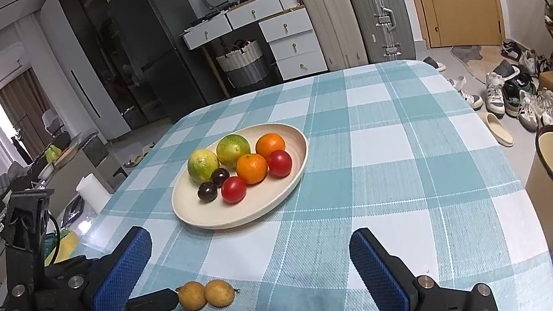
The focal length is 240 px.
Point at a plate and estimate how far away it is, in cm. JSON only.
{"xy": [216, 214], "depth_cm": 29.0}
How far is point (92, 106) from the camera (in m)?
2.608
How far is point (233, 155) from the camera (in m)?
0.320
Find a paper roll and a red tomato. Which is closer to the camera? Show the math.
Paper roll: at (90, 188), depth ≈ 56.6 cm
Red tomato: at (279, 163), depth ≈ 28.1 cm
Comparison: 28.1 < 56.6
Closer: red tomato
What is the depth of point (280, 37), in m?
1.459
